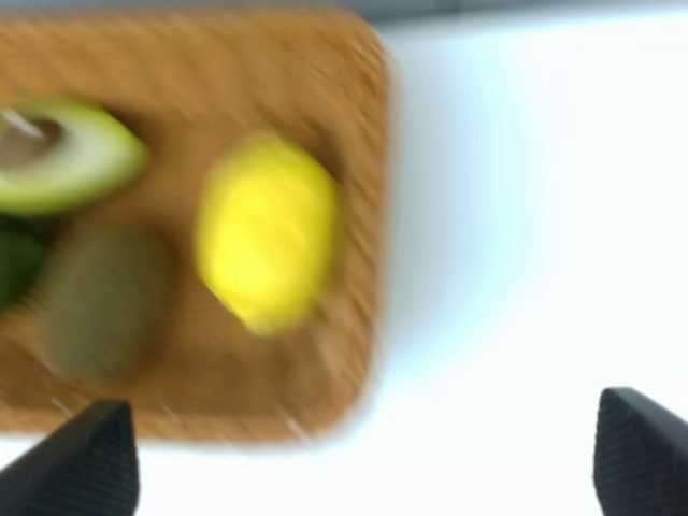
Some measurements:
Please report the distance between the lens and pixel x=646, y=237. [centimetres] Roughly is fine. 33 centimetres
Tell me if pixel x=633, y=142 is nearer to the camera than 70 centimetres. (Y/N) Y
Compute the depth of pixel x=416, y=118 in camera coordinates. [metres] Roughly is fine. 0.33 metres
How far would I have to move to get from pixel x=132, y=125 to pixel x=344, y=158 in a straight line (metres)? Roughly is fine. 0.12 metres
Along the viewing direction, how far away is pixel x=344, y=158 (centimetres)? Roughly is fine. 34 centimetres
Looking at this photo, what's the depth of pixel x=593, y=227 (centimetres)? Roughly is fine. 33 centimetres
